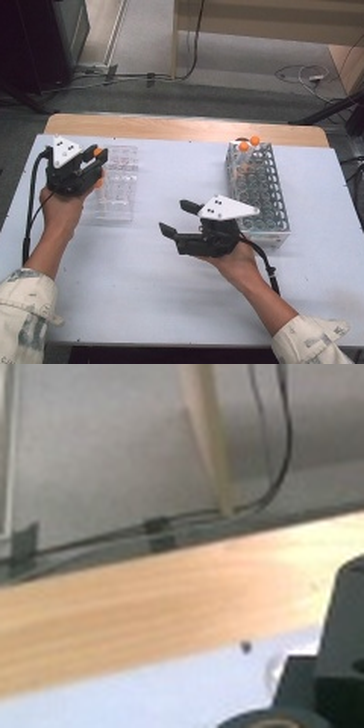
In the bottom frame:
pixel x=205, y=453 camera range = 69.5 inches
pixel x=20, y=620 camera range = 15.3 inches
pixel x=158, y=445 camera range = 78.9 inches
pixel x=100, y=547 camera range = 65.5 inches
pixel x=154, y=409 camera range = 85.5 inches
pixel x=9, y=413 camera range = 89.3 inches
